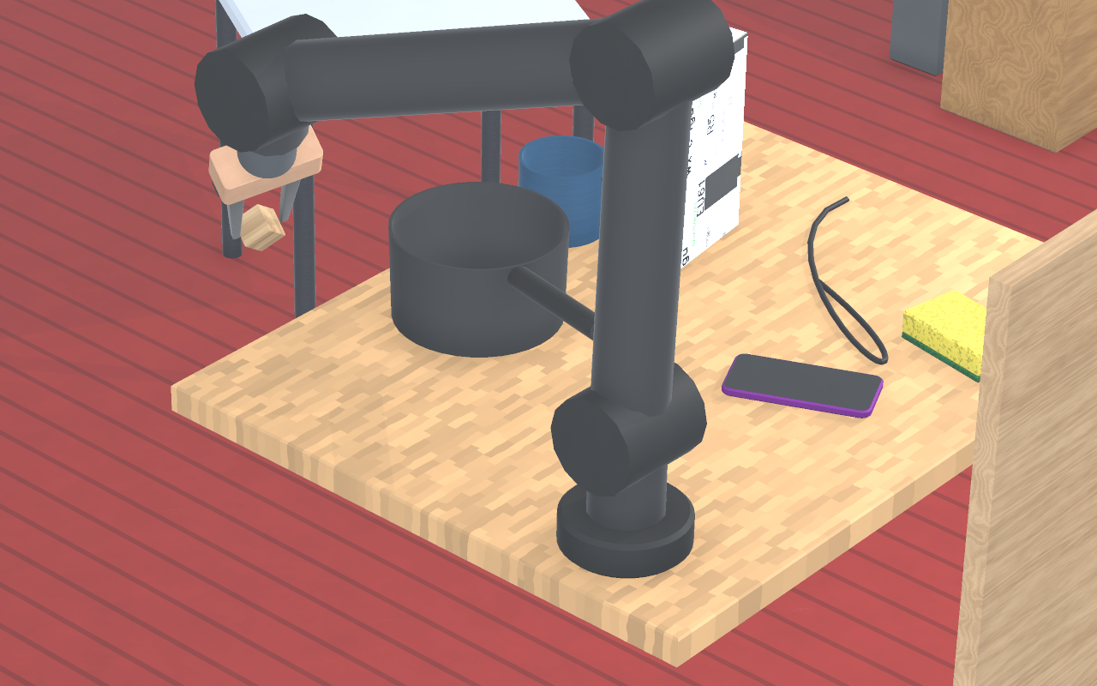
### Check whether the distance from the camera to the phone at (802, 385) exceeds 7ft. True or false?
true

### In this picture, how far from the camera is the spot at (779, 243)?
12.5ft

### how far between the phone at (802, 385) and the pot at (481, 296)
1.0ft

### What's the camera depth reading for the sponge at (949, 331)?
11.9ft

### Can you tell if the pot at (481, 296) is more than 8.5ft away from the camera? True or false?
true

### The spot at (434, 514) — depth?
11.1ft

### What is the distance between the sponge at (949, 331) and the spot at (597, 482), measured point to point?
1.6ft

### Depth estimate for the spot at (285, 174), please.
11.2ft

